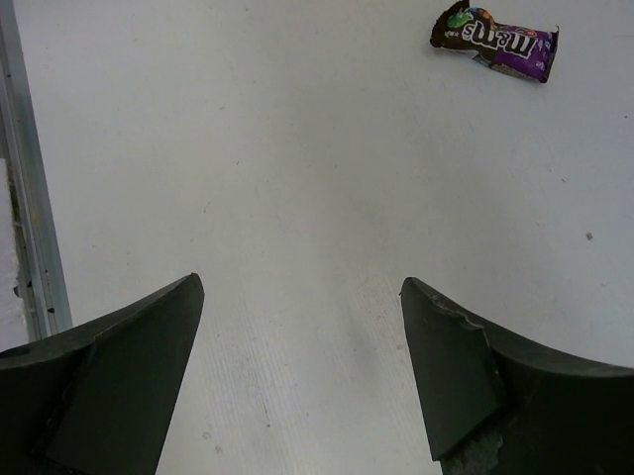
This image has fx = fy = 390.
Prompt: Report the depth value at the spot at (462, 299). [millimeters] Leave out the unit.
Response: 343

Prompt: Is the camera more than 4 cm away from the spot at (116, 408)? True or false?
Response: True

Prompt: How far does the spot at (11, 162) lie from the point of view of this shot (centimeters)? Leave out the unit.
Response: 42.2

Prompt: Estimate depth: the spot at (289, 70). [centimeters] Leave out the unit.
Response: 41.3

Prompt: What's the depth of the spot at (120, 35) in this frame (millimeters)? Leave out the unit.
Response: 445

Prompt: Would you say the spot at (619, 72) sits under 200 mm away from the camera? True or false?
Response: False

